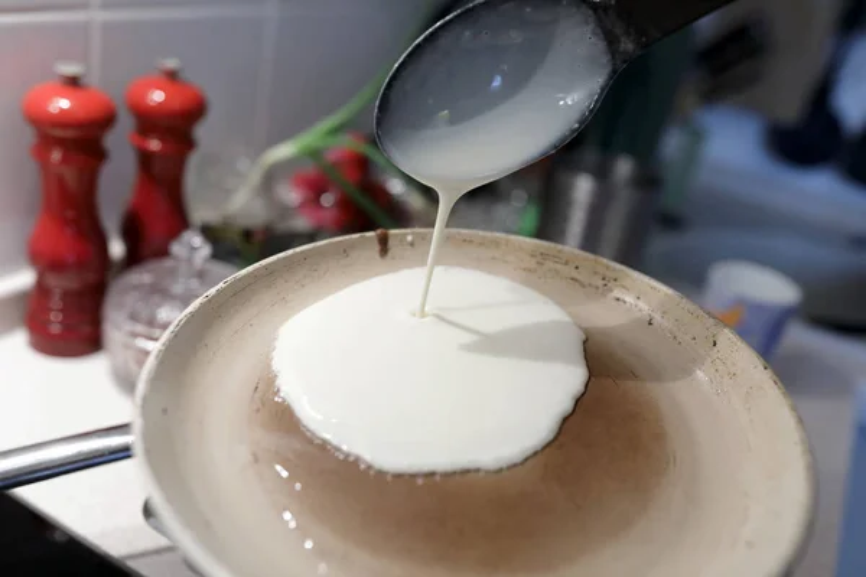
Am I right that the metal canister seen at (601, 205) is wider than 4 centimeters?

Yes.

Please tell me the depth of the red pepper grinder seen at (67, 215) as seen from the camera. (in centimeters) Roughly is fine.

85 centimeters from the camera.

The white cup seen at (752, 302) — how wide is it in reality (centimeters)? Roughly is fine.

It measures about 7 centimeters.

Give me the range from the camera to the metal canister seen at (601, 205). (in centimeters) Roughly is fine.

It's about 108 centimeters away.

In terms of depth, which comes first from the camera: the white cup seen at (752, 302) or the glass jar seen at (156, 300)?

That would be the glass jar.

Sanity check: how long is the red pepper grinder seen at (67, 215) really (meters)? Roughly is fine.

That's around 0.19 meters.

